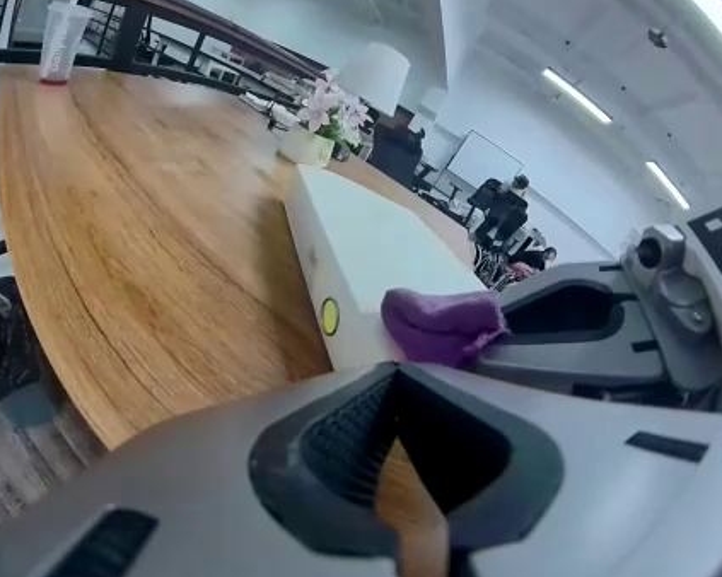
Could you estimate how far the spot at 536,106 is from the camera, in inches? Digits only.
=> 120.3
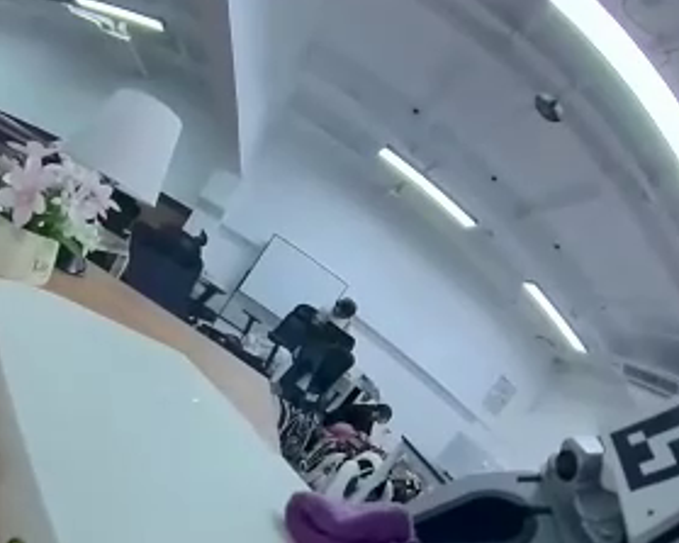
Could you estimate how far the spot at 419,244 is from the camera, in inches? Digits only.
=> 202.1
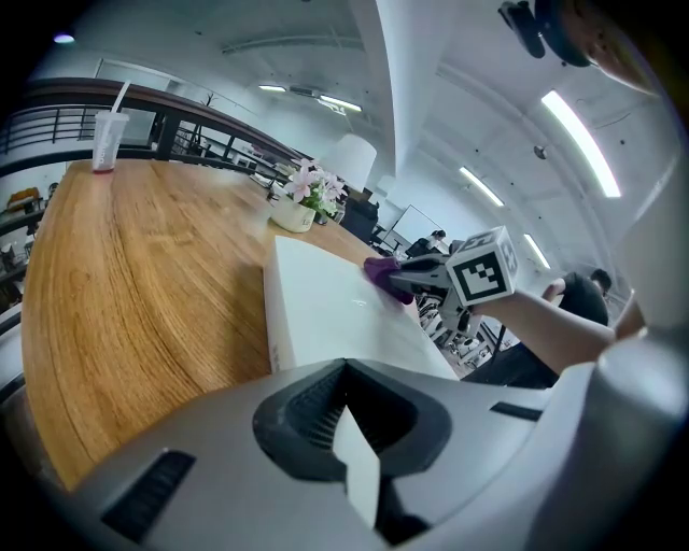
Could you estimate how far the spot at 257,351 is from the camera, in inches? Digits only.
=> 5.9
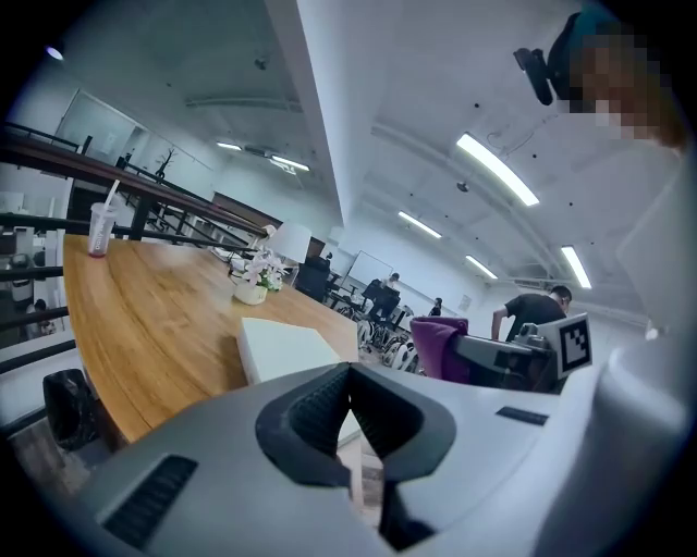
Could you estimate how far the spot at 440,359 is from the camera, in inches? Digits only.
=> 7.3
